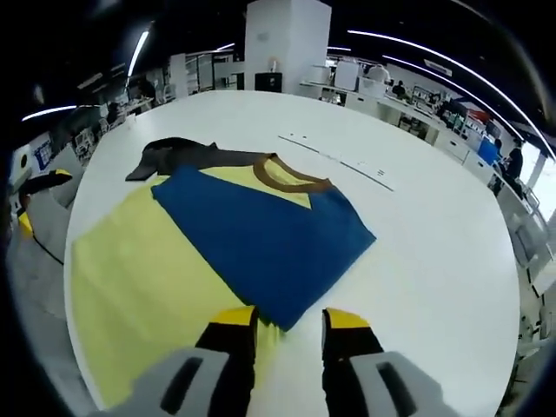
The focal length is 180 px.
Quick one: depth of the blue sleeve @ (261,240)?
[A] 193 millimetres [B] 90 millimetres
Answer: A
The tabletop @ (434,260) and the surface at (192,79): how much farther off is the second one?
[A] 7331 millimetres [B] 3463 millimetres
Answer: B
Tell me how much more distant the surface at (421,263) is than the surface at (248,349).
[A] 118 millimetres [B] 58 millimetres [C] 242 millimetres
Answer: A
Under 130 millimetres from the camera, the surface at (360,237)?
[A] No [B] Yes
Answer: A
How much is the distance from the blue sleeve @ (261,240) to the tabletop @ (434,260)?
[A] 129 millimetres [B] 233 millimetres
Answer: B
